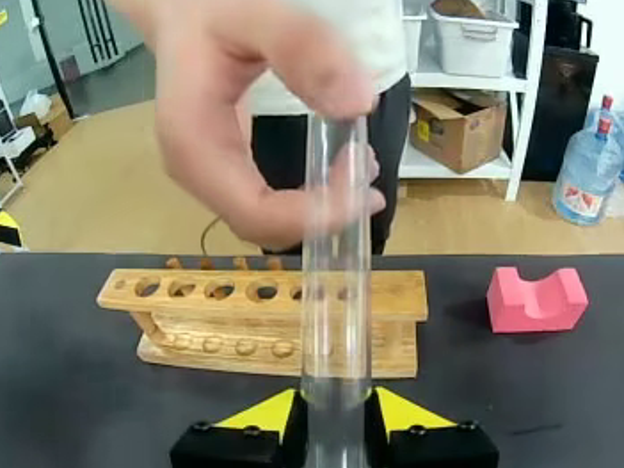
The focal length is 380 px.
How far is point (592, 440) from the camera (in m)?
0.219
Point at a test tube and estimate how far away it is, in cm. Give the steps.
Location: (338, 157)
Opposite edges: (301, 383), (368, 383)
Size in pixels = 368 - 301 = 67 px
Actual size ≈ 2.1 cm
Distance from the camera = focal length · actual size / size in pixels = 380 · 2.1 / 67 = 11.9 cm
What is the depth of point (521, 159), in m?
1.476
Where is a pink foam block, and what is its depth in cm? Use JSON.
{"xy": [552, 303], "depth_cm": 28.6}
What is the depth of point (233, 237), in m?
1.588
